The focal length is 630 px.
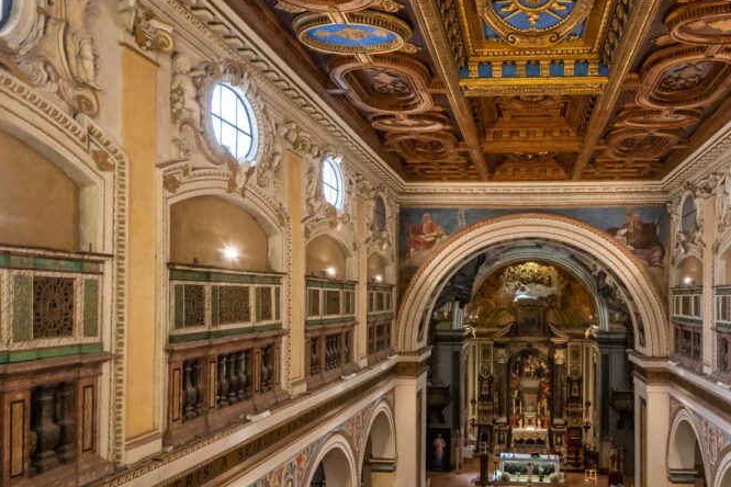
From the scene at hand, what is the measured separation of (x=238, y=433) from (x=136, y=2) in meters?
4.21

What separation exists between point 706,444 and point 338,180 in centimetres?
819

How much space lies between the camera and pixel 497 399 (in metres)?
29.0

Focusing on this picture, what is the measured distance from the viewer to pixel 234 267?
7241 mm

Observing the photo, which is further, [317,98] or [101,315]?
[317,98]

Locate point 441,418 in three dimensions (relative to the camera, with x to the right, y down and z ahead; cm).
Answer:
(327, 739, 2584)

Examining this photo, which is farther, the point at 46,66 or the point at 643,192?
the point at 643,192

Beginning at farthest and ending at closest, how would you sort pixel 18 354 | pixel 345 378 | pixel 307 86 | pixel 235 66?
1. pixel 345 378
2. pixel 307 86
3. pixel 235 66
4. pixel 18 354

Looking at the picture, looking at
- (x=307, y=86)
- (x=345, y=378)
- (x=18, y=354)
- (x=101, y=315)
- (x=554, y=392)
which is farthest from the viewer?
(x=554, y=392)

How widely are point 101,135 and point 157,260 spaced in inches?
45.3

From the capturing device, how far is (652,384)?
1354cm

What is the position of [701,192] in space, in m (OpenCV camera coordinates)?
(6.39, -0.99, 11.09)

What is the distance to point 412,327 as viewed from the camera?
15.4 m

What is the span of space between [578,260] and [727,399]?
1621 cm

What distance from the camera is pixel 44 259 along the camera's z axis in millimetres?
4539

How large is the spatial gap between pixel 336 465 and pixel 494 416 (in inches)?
761

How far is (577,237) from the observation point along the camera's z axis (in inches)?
573

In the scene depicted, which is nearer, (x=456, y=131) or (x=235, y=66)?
(x=235, y=66)

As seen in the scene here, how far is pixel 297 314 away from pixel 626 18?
5519 millimetres

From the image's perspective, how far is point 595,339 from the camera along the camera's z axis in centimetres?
2541

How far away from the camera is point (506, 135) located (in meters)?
11.8

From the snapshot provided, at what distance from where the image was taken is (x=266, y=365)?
8015 mm

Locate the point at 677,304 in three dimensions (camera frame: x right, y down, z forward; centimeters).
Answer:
(699, 135, 1302)
